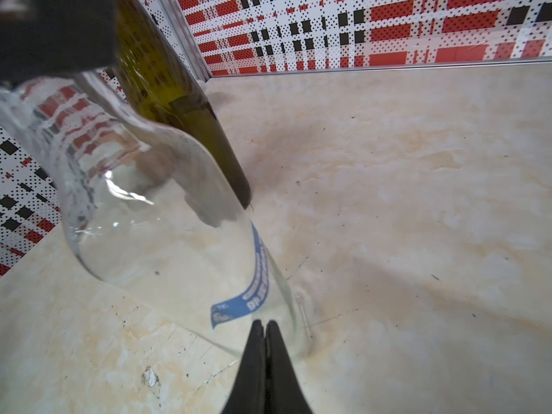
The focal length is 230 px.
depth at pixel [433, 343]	20 cm.
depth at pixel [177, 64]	21 cm.
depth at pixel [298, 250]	27 cm.
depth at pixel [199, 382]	22 cm.
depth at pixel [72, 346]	28 cm.
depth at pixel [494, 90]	34 cm.
